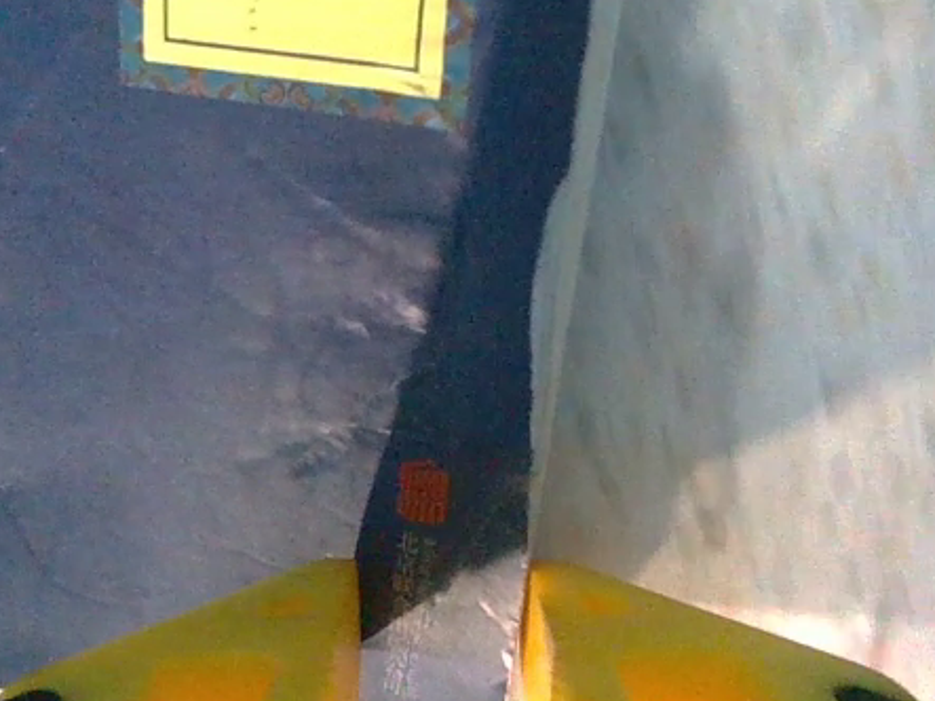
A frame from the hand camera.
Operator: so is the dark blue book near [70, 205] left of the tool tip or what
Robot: yes
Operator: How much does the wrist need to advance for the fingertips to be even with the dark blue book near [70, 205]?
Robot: Around 1.4 cm to go.
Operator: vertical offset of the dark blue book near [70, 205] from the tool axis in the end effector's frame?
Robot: Move the gripper 4.2 cm up.
